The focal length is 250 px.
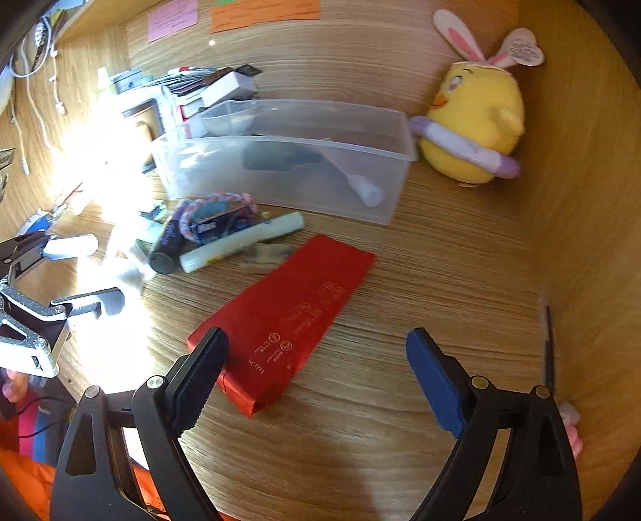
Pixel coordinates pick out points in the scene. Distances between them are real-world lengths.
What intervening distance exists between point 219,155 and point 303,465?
0.243 metres

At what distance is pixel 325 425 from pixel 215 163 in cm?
23.0

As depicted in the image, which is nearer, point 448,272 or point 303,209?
point 448,272

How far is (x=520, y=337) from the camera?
14.2 centimetres

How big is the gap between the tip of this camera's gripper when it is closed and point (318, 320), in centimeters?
0.9

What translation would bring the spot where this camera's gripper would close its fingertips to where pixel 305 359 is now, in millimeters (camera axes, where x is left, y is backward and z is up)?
(7, 8, -11)

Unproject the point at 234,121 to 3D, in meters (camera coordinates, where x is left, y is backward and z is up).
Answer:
(0.123, -0.316, 0.221)

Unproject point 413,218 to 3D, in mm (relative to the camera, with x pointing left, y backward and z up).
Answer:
(-97, -231, 48)

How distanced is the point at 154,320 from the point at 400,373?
0.176m

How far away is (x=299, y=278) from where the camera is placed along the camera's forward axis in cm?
15.9

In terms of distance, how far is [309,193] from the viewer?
0.215 meters

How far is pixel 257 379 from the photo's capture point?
10.5 cm

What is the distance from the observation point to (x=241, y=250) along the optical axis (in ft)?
0.635

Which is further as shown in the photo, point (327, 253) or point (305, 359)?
point (327, 253)

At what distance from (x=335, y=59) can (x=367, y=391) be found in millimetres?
439

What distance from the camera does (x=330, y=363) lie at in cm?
14.1

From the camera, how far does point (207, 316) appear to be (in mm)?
160

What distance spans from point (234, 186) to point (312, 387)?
194mm

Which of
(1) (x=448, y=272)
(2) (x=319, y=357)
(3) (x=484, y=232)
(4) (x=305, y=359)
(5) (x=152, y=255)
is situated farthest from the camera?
(3) (x=484, y=232)

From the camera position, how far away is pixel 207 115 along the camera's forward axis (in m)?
0.262

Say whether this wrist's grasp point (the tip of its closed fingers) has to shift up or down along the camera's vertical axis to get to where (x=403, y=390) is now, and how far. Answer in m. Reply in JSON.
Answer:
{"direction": "down", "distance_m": 0.037}

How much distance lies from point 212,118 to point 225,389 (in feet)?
1.072

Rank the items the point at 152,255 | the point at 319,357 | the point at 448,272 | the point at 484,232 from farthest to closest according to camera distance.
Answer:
the point at 484,232, the point at 448,272, the point at 152,255, the point at 319,357

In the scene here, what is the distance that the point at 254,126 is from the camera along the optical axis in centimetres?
31.9

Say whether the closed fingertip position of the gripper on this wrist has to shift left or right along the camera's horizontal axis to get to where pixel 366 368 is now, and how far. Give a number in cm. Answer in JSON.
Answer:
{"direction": "right", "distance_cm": 3.0}

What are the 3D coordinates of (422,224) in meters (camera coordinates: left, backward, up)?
(-0.105, -0.225, 0.041)

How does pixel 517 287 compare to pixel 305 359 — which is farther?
pixel 517 287
